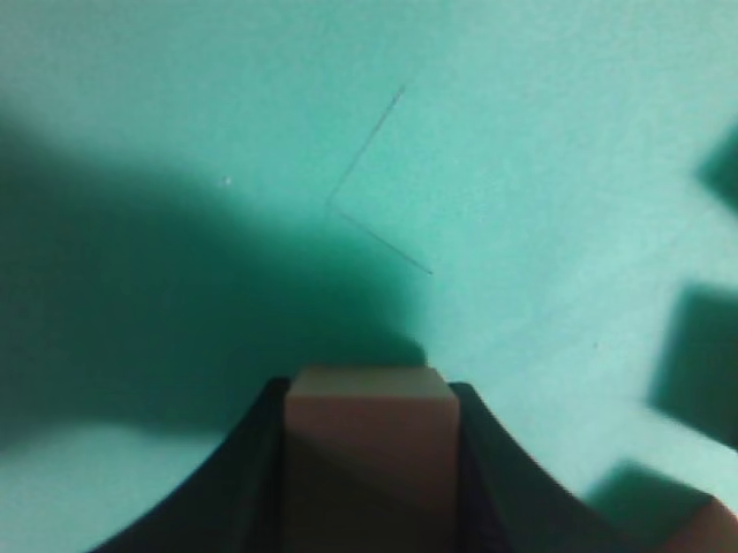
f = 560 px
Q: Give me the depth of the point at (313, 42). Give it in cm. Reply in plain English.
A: From the viewpoint of this photo, the point at (313, 42) is 11.8 cm away.
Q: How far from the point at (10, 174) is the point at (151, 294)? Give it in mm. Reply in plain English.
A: The point at (10, 174) lies at a distance from the point at (151, 294) of about 39 mm.
